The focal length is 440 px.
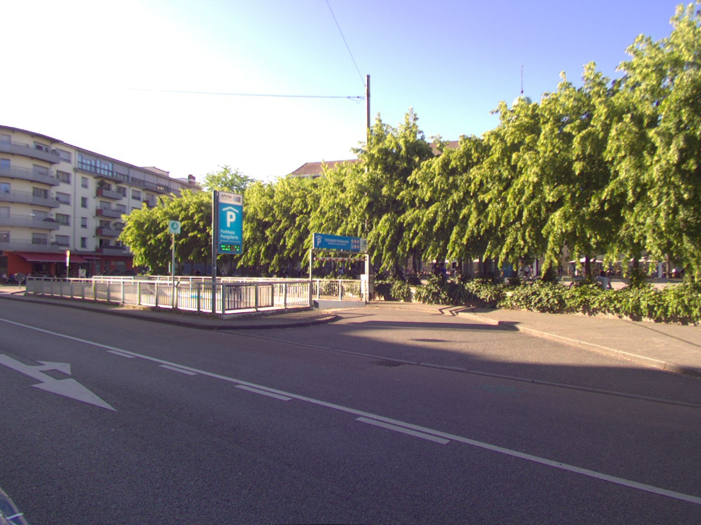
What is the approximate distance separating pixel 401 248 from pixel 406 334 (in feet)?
27.5

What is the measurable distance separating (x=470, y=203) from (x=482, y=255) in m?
1.95

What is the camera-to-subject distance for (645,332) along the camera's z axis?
10.5 meters

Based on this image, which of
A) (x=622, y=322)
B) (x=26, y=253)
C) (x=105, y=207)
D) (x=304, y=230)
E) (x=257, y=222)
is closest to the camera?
(x=622, y=322)

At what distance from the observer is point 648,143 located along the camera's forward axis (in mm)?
11548

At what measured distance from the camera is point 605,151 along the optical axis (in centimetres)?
1236

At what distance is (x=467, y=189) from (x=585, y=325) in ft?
21.6

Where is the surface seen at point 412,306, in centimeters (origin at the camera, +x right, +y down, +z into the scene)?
(261, 178, 1863)

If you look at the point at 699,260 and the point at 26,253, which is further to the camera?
the point at 26,253

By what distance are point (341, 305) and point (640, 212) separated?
12.1 metres

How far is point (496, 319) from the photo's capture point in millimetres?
13148

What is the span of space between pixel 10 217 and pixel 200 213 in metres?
34.3

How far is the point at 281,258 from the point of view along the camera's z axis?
27.7 m

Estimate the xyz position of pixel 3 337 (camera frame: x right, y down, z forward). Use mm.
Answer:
(-7974, 1678, 9617)

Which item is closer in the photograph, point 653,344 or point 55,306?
point 653,344

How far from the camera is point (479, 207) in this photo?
52.7 ft

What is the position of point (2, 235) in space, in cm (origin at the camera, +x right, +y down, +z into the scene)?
(-4158, -318, 4996)

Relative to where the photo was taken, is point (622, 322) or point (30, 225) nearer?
point (622, 322)

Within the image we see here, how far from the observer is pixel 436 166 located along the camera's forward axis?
57.7 ft

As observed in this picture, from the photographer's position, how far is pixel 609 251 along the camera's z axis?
1374 centimetres

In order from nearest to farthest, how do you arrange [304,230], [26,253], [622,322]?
[622,322], [304,230], [26,253]

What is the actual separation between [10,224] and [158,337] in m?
53.1

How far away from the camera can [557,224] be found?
555 inches
